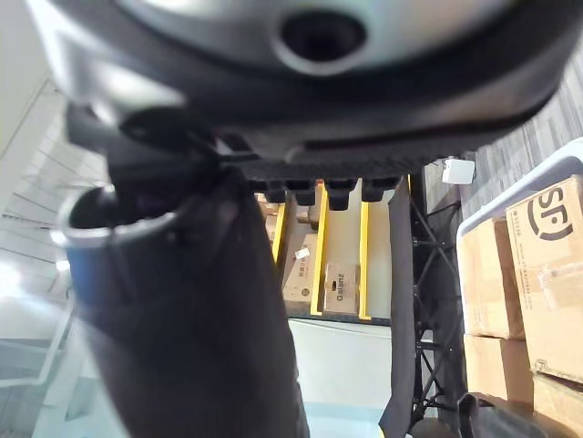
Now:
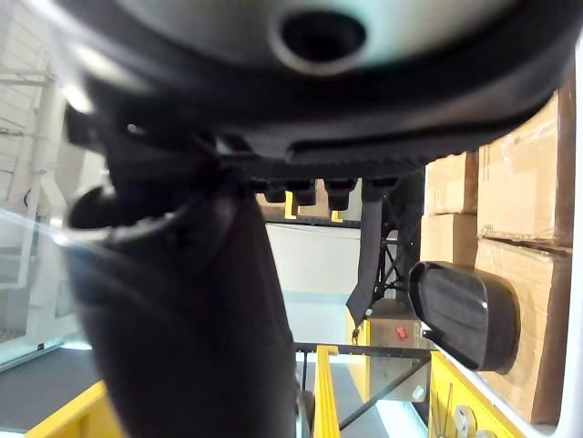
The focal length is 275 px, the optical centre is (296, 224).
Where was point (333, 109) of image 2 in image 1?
on the gripper
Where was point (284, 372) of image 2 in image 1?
on the gripper
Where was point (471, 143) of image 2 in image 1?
on the gripper
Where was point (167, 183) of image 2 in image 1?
on the gripper
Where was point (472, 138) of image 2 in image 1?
on the gripper
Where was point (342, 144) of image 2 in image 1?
on the gripper
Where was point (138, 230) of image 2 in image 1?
on the gripper
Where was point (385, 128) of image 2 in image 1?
on the gripper
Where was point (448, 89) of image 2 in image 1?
on the gripper
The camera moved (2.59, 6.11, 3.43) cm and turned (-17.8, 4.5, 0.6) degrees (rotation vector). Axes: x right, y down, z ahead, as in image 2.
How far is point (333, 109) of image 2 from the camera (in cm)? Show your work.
Match in image 1: it moves with the camera, so can't triangulate
Depth by eye ≈ 5.5 cm
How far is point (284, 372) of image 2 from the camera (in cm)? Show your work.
Match in image 1: it moves with the camera, so can't triangulate
Depth by eye ≈ 7.1 cm
